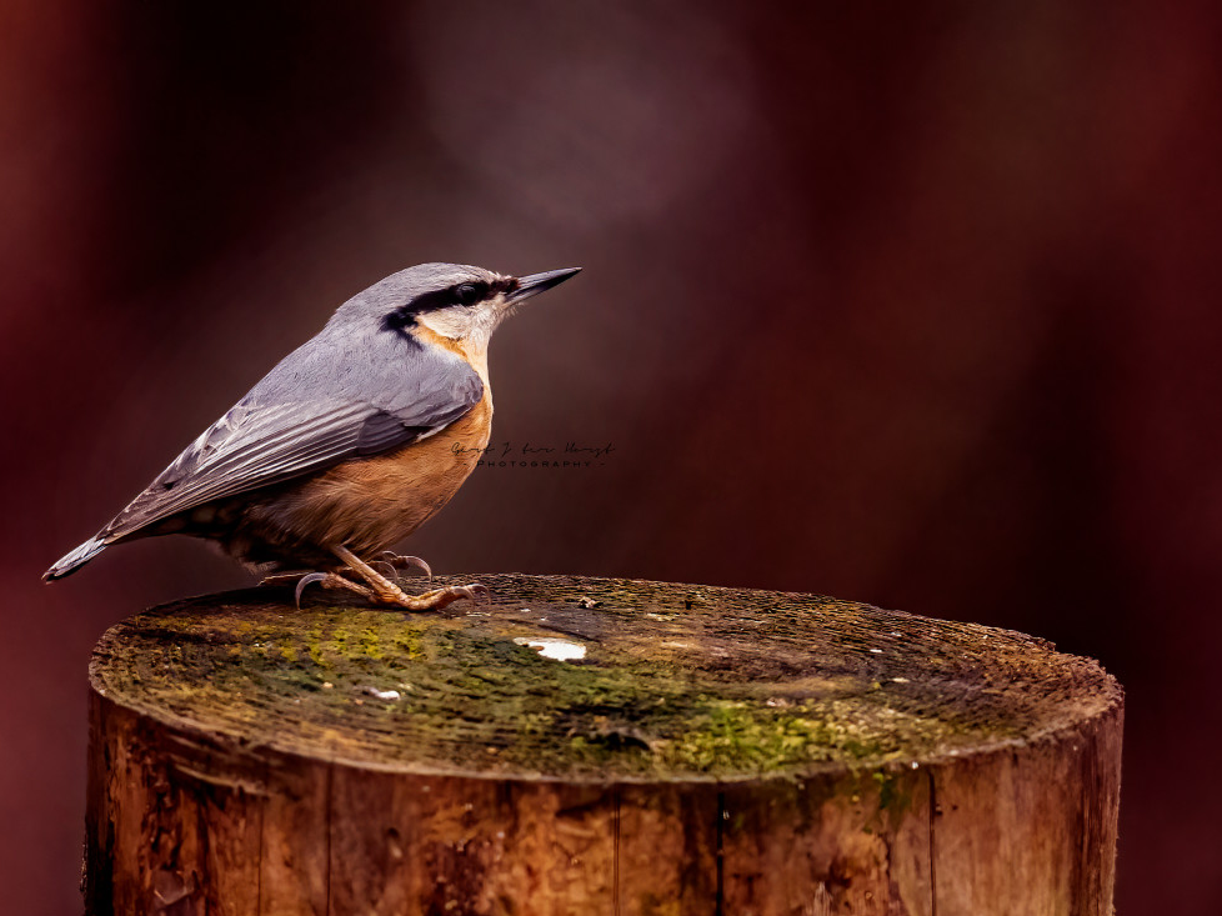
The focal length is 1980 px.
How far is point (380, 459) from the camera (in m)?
0.489
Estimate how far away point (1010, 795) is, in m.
0.377
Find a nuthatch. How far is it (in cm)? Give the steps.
Position in the image: (346, 440)
Endpoints: (48, 579), (572, 271)
Span in the image = sqrt((572 - 48)^2 + (579 - 271)^2) = 608 px
Real span: about 15.1 cm
Depth = focal length * real span / span in the image = 1980 * 15.1 / 608 = 49.2 cm
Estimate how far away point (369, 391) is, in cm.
49.2
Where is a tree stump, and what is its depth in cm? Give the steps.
Position in the image: (596, 765)
Endpoints: (93, 757), (1115, 771)
Span in the image = sqrt((1115 - 93)^2 + (771 - 757)^2) = 1022 px
Real span: about 19.6 cm
Depth = focal length * real span / span in the image = 1980 * 19.6 / 1022 = 38.0 cm
